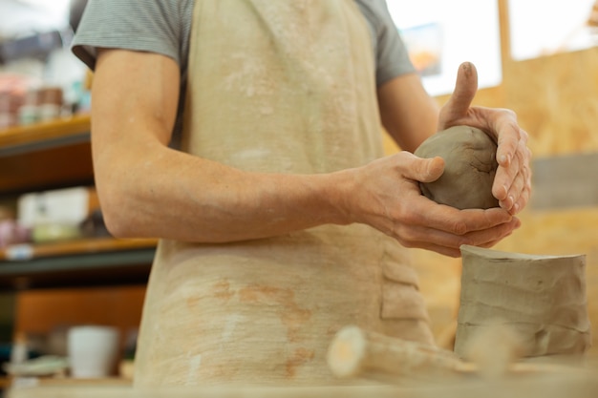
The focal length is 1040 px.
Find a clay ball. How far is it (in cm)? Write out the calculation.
Position in the image: (461, 168)
Edge pixels: (453, 127), (471, 208)
Apparent size = sqrt((471 - 453)**2 + (208 - 127)**2) = 83 px
True size ~ 8.8 cm
Distance from the camera = focal length * true size / apparent size = 1040 * 8.8 / 83 = 110.3 cm
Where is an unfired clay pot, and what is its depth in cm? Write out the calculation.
Position in the image: (524, 301)
Edge pixels: (461, 285), (587, 315)
Apparent size = sqrt((587 - 461)**2 + (315 - 285)**2) = 130 px
True size ~ 12.4 cm
Distance from the camera = focal length * true size / apparent size = 1040 * 12.4 / 130 = 99.2 cm
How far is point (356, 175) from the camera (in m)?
1.151
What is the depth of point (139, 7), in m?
1.276
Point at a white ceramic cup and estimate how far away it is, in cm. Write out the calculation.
Position in the image: (93, 351)
Edge pixels: (80, 378), (103, 326)
Apparent size = sqrt((103 - 80)**2 + (378 - 326)**2) = 57 px
True size ~ 12.5 cm
Distance from the camera = focal length * true size / apparent size = 1040 * 12.5 / 57 = 228.1 cm
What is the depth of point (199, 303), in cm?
124.2
